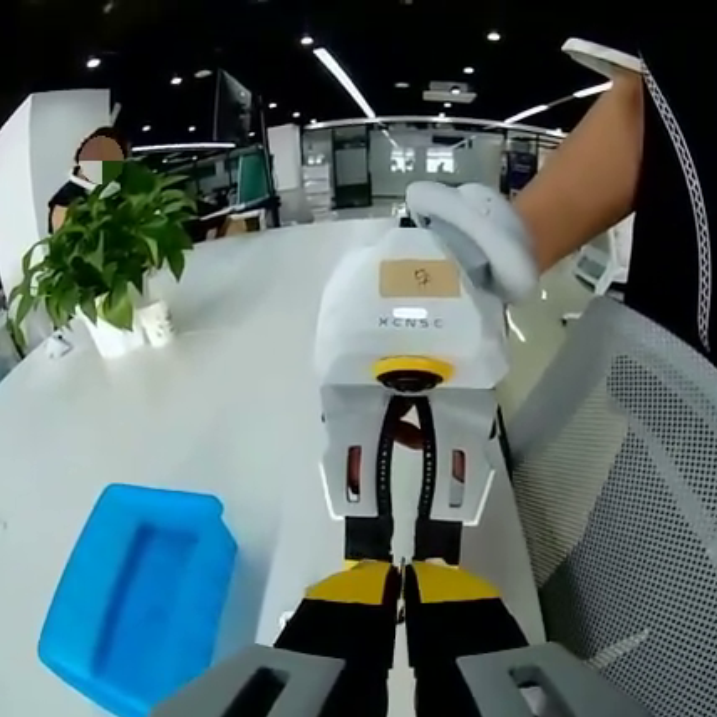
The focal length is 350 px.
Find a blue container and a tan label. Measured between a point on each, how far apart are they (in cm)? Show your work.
Blue container: at (148, 652), depth ≈ 15.2 cm
Tan label: at (404, 277), depth ≈ 10.4 cm
Gap in the image plane ≈ 27.4 cm
Depth gap = 15.2 - 10.4 = 4.8 cm
Distance = √(gap in the image plane² + depth gap²) = √(27.4² + 4.8²) = 27.8 cm
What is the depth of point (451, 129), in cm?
451.1
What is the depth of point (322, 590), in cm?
8.4
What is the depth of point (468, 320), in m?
0.101
